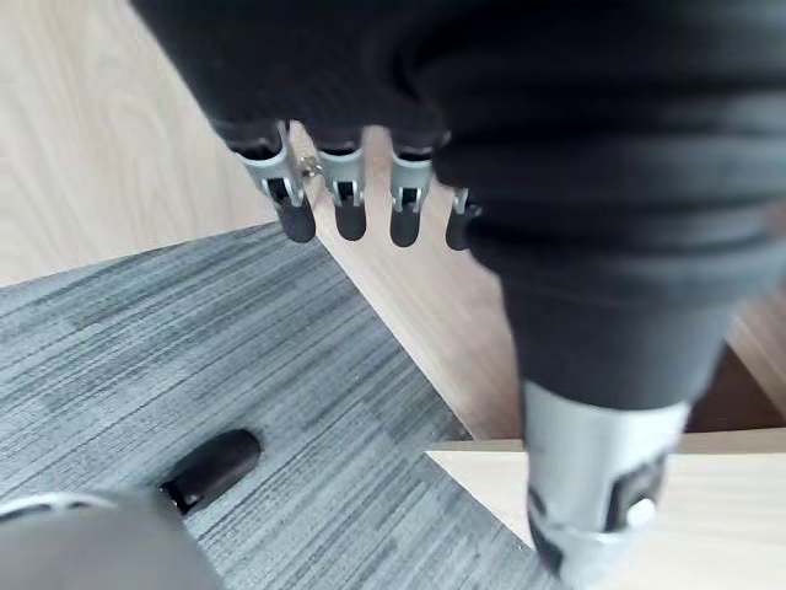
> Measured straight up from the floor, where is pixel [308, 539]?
0.0 centimeters.
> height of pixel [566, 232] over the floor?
55.1 centimeters.
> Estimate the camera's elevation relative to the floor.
58.2 centimeters.
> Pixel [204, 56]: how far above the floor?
53.0 centimeters.
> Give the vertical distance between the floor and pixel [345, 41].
54.6 centimeters.
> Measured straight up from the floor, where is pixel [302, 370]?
0.0 centimeters.
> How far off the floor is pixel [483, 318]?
6.1 centimeters.
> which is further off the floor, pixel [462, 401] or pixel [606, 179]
Pixel [606, 179].
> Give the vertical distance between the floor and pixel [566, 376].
54.1 centimeters.
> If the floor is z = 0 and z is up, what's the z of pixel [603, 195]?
55.6 centimeters.
